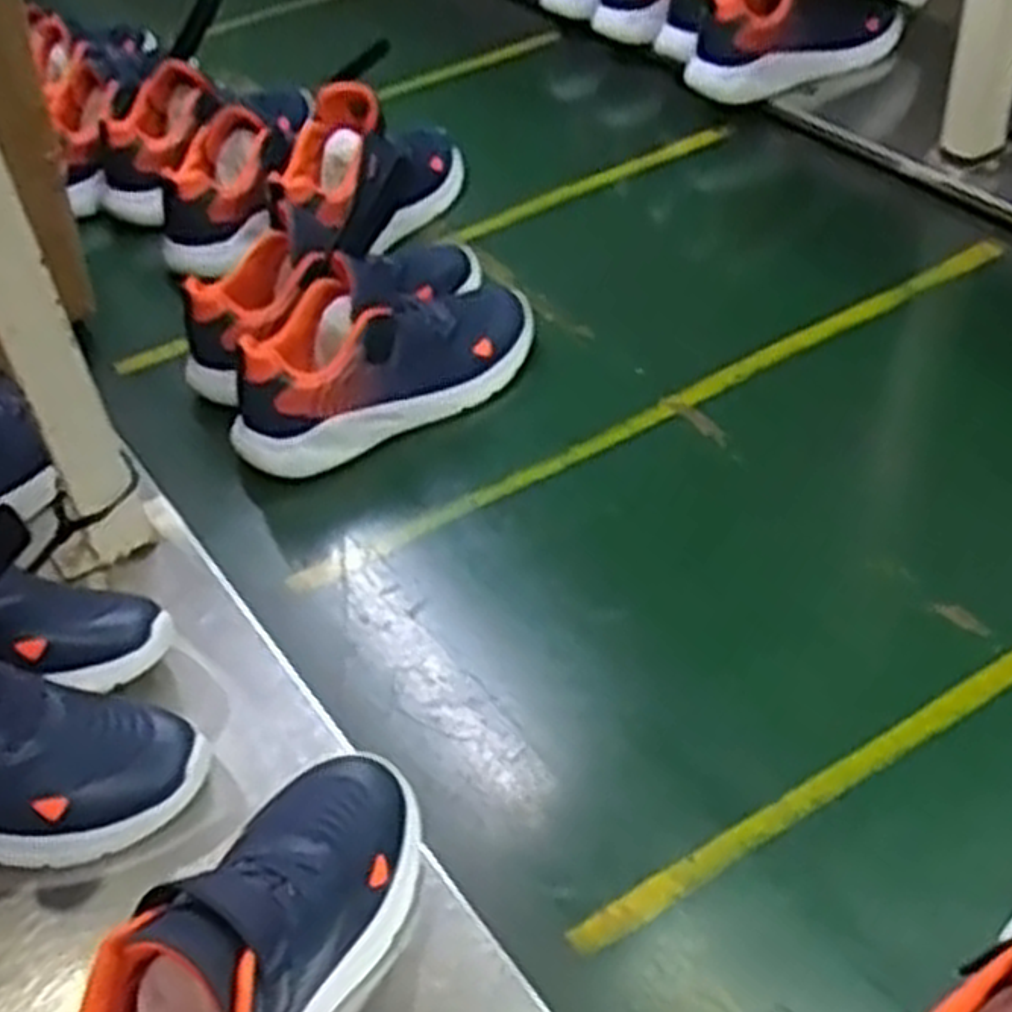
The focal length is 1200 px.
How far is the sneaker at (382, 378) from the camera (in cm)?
94.4
